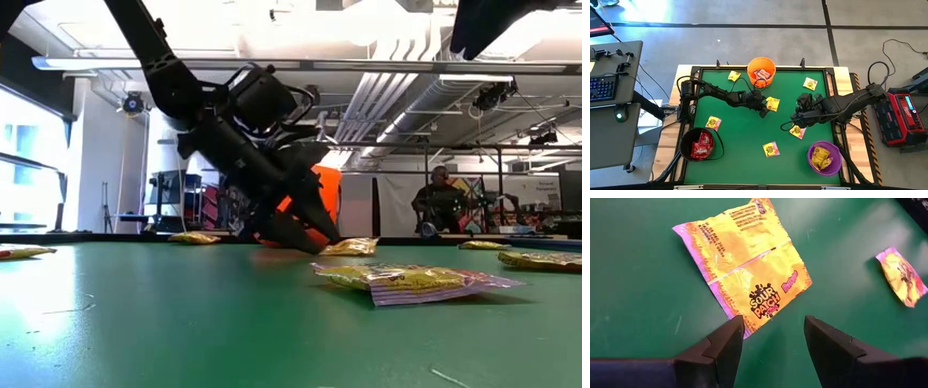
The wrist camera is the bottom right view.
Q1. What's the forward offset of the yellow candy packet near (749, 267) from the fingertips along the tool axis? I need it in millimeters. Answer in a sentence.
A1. The axial distance from the jaws to the yellow candy packet near (749, 267) is 21 mm.

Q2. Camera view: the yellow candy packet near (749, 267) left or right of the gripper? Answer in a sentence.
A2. Aligning the TCP with the yellow candy packet near (749, 267) requires a shift to the left.

